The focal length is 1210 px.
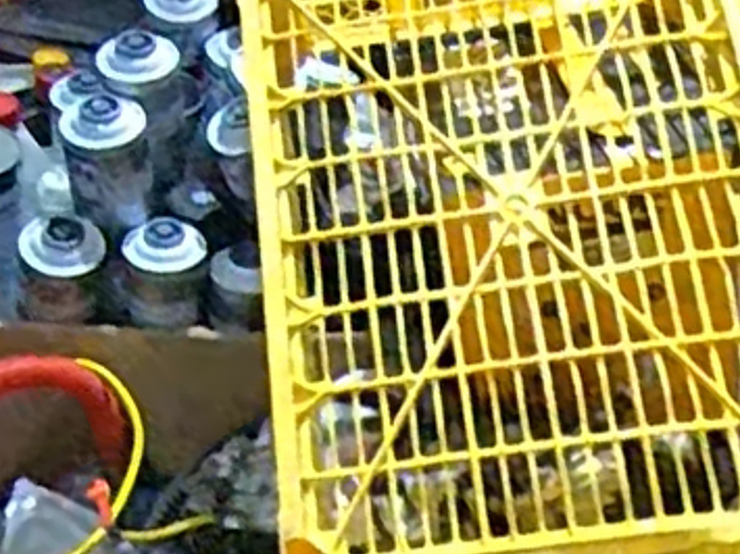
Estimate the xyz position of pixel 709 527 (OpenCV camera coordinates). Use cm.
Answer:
(17.7, 13.1, 64.6)

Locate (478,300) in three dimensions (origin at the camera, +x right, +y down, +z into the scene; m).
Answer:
(0.061, 0.013, 0.691)

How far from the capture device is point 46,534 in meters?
0.829

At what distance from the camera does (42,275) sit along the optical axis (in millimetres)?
879

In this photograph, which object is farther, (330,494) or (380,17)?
(380,17)

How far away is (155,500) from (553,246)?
347 millimetres

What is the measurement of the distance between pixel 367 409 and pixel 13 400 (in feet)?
1.024

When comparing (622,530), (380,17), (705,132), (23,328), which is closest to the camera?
(622,530)

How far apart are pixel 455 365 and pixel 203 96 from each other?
14.03 inches

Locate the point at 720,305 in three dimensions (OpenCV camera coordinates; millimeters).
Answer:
(195, 15, 681)

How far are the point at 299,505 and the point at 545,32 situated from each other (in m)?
0.340

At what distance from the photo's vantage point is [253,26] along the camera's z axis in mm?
743

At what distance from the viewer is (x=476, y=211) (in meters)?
0.704

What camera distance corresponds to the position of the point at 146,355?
907 mm

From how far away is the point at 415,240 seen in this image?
0.706 meters

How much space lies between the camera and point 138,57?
89.1 cm

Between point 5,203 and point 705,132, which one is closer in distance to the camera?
point 705,132

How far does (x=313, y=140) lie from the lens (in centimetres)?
75.9

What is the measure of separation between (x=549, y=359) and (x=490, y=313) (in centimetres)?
4.3

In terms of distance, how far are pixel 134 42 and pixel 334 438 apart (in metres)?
0.367

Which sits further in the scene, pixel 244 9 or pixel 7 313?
pixel 7 313

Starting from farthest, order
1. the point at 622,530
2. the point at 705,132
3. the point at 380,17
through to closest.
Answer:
1. the point at 380,17
2. the point at 705,132
3. the point at 622,530

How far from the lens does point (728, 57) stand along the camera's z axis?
726mm
